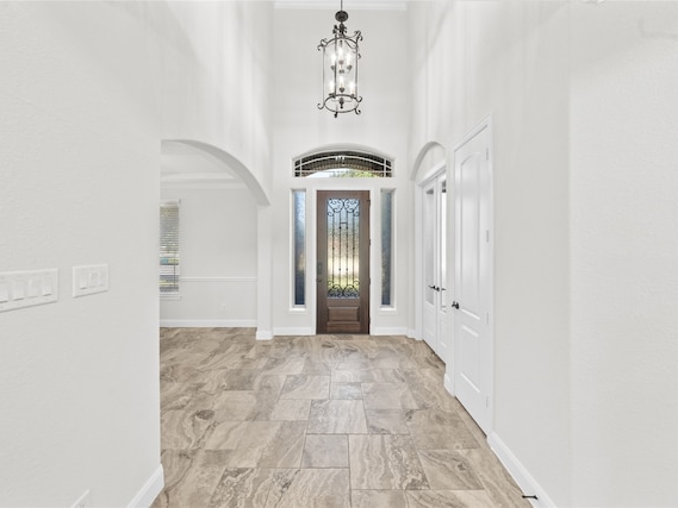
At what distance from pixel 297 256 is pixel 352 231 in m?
0.99

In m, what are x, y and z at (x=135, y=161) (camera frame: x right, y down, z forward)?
(-1.04, -0.48, 1.92)

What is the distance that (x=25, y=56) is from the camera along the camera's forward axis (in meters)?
1.26

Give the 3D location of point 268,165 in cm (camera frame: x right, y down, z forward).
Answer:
(-105, -131, 559)

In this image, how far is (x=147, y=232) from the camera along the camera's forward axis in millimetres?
2044

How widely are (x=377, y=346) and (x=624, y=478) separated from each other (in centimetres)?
388

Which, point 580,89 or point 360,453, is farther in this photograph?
point 360,453

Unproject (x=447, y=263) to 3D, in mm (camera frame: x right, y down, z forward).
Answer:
(1096, 97, 3795)

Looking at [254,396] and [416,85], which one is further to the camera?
[416,85]

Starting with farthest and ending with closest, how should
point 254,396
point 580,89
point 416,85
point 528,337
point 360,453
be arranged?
point 416,85 > point 254,396 > point 360,453 > point 528,337 > point 580,89

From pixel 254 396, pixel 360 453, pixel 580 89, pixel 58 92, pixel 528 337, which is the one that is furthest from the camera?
pixel 254 396

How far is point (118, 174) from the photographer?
1.78 metres

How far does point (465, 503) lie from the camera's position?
2097 mm

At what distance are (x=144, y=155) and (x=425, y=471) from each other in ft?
8.28

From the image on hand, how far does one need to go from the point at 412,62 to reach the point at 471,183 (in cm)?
332

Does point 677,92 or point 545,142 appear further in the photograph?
point 545,142

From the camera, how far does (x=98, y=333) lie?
166cm

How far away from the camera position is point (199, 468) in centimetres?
244

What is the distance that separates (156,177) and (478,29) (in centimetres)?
260

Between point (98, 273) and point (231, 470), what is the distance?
61.3 inches

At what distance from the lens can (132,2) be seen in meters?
1.88

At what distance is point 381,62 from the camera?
601cm

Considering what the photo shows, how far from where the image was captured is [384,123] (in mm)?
5999
